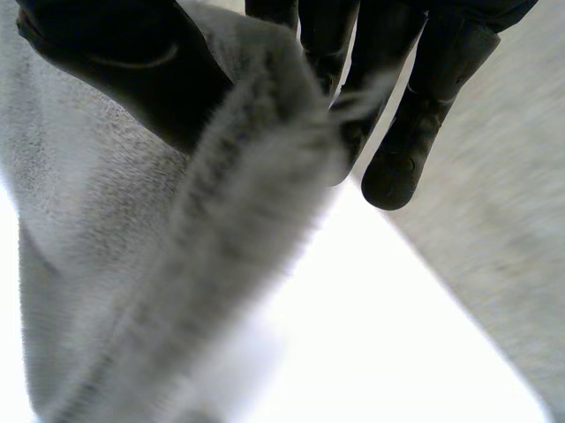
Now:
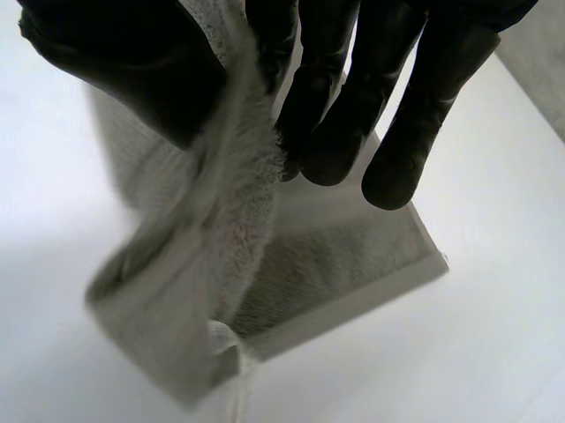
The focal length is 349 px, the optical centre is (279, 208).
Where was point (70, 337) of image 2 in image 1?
out of view
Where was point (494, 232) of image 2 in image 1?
[377, 363]
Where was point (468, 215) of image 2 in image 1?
[353, 351]
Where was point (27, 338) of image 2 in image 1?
out of view
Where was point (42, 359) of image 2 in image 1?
out of view
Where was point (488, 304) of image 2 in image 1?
out of view
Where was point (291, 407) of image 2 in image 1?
out of view
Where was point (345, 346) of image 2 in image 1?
out of view
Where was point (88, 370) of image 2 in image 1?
out of view
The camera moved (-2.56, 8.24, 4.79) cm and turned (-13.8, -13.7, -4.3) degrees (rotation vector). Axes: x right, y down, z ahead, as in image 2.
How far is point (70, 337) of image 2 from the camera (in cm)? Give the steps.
Match in image 1: out of view, so can't triangulate
Estimated depth ≈ 23.5 cm
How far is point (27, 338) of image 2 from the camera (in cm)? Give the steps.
Match in image 1: out of view, so can't triangulate
Estimated depth ≈ 22.9 cm
